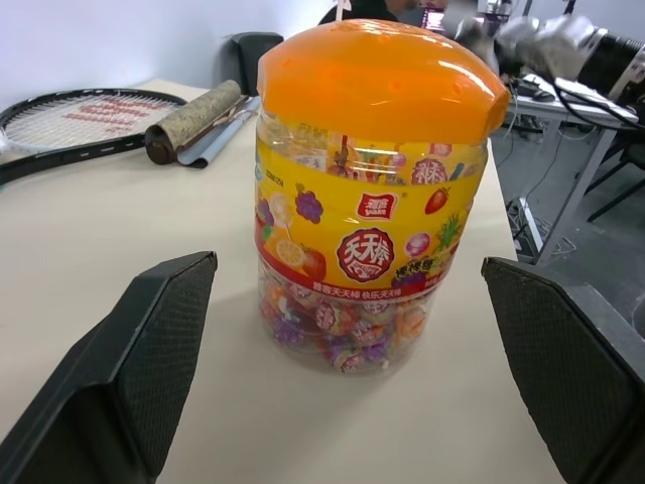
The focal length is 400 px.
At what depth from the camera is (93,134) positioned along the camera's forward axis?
48.2 centimetres

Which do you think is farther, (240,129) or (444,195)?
(240,129)

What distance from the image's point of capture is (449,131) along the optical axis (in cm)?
14.1

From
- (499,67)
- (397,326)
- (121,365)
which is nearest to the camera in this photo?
(121,365)

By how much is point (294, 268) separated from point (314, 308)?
0.02 metres

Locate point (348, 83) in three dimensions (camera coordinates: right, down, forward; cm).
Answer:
(0.9, -5.6, 13.6)

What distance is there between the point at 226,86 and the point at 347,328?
0.49 m

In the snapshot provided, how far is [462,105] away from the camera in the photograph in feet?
0.45

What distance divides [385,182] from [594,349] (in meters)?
0.10

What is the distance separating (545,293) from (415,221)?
86mm

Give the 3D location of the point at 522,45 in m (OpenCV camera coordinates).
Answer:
(0.222, -0.221, 0.434)

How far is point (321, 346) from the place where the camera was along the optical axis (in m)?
0.21

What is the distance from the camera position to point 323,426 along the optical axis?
20.7cm

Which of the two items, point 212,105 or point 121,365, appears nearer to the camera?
point 121,365

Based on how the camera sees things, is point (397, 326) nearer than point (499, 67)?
Yes

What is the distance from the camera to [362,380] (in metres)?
0.23

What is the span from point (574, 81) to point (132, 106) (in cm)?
58.4

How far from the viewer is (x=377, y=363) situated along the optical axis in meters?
0.21

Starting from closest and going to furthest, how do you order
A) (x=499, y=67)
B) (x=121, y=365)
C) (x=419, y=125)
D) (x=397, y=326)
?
(x=121, y=365) → (x=419, y=125) → (x=397, y=326) → (x=499, y=67)

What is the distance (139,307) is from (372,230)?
0.352 ft

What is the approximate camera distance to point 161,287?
0.236 feet

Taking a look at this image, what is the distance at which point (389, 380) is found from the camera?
0.23 metres

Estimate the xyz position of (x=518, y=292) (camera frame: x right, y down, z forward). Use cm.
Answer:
(4.2, 1.0, 8.5)
